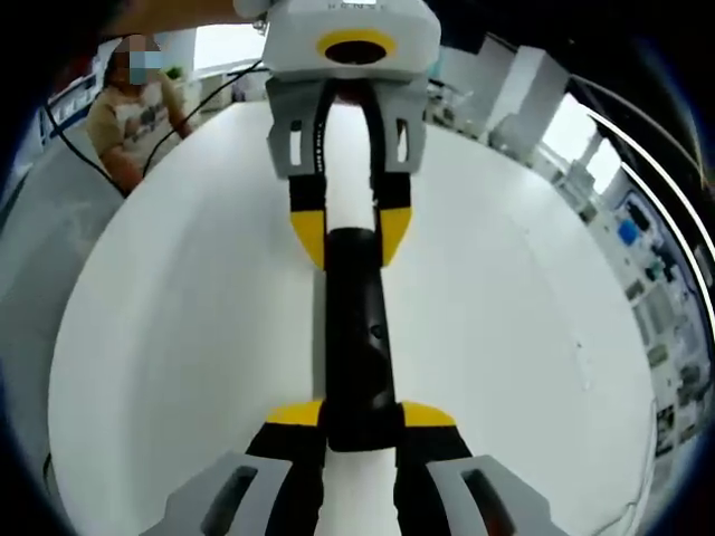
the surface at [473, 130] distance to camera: 179.5 centimeters
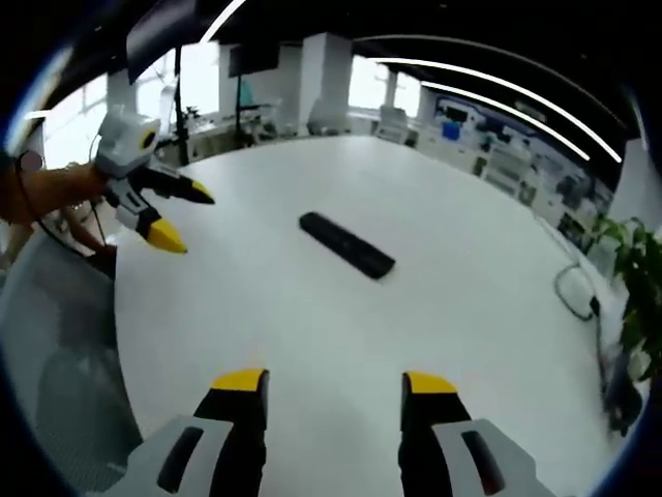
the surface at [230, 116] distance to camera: 173.8 centimeters
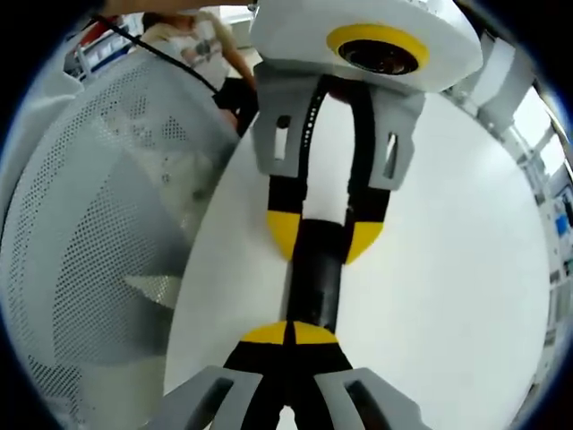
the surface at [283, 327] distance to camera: 9.8 centimeters
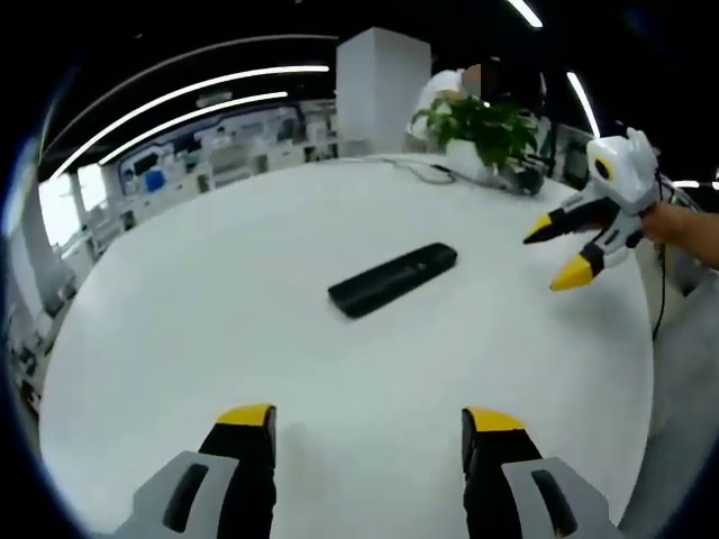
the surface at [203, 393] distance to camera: 13.5 centimeters
